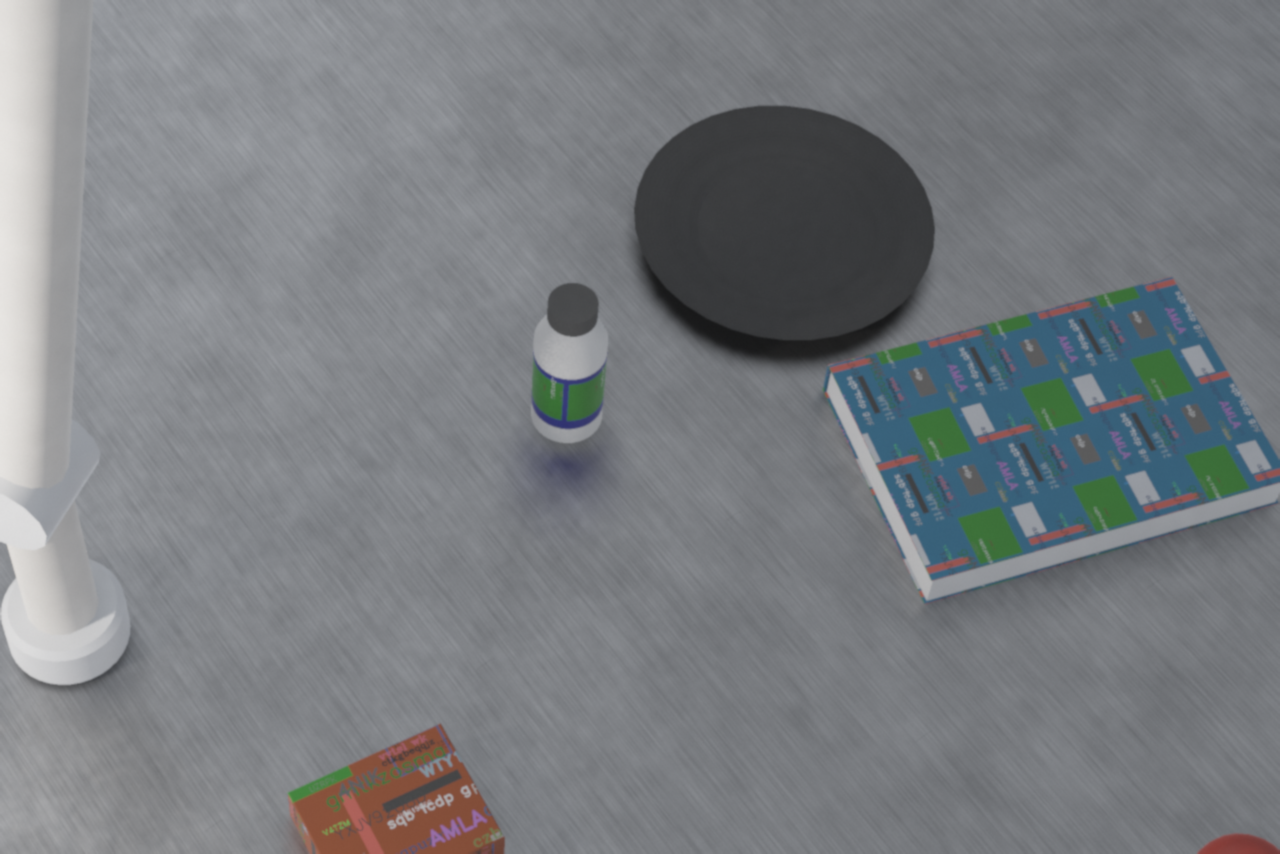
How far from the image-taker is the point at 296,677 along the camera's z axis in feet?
4.697

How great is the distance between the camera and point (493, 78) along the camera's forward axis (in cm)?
170.1

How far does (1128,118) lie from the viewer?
67.50 inches

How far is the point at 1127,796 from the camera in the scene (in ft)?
4.657

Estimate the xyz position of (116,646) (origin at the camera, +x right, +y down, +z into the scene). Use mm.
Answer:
(-298, 125, 1416)

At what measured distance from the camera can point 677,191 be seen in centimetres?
164.0

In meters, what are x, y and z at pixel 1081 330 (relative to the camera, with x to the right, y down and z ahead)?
(0.279, -0.061, 1.572)

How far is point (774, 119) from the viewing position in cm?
167.7

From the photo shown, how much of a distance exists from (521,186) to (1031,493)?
1.315 feet

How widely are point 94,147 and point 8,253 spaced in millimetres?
568

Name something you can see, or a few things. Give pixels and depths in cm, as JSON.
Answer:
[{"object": "book", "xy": [1051, 438], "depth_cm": 152.4}, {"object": "plate", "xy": [784, 222], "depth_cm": 163.9}]

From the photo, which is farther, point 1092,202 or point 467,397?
point 1092,202

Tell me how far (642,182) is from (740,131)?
8.3 centimetres

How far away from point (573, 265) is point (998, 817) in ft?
1.499

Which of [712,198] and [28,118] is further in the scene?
[712,198]

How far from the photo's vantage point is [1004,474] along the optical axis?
1506 mm

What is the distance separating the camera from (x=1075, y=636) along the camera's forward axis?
4.847 ft

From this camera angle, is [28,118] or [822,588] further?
[822,588]
